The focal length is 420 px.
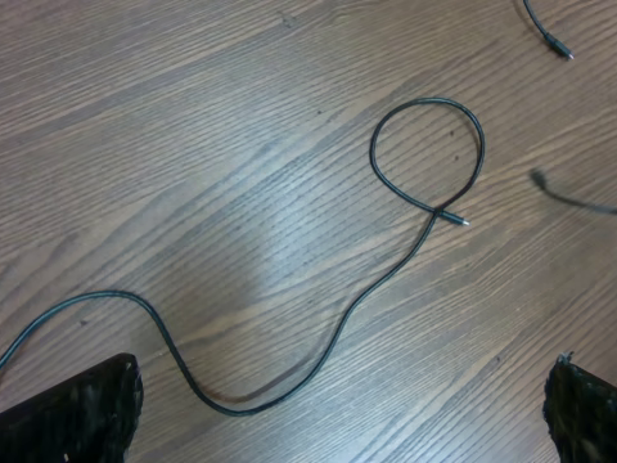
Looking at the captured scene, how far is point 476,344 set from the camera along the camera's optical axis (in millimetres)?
406

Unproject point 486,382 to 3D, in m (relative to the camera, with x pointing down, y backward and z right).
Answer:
(0.153, -0.406, 0.181)

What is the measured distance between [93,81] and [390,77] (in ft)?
0.878

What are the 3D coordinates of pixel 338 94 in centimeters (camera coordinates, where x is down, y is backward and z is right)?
(-13.2, -40.1, 3.0)

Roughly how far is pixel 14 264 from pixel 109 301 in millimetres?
78

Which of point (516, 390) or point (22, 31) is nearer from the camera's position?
point (22, 31)

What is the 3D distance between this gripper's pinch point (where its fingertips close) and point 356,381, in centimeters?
31.6

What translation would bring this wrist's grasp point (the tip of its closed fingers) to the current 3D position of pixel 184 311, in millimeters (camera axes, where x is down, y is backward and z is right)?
(36, -280, -115)

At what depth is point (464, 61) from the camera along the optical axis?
1.376ft

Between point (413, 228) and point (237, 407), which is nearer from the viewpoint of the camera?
point (237, 407)

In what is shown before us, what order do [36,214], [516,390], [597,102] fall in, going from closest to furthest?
[36,214], [516,390], [597,102]

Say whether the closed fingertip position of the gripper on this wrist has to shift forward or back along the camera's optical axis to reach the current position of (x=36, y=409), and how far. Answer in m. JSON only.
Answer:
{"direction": "back", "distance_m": 0.024}

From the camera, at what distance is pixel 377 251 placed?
15.69 inches

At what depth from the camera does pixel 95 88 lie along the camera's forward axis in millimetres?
375

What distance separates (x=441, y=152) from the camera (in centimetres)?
41.1

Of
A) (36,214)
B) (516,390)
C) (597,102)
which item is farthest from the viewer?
(597,102)

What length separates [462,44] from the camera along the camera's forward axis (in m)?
0.420

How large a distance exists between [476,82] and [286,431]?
39.0cm

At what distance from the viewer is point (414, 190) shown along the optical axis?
406 millimetres

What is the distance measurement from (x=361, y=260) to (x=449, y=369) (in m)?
0.141

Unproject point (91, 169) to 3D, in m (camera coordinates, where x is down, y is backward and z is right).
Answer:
(-0.053, -0.372, -0.182)

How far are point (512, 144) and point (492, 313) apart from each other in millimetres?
178

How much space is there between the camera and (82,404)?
0.079m

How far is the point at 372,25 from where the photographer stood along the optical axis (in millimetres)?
408

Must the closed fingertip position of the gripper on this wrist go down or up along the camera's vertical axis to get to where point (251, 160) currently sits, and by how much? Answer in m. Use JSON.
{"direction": "up", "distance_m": 0.099}

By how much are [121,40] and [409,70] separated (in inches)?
10.45

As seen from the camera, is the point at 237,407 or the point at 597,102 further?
the point at 597,102
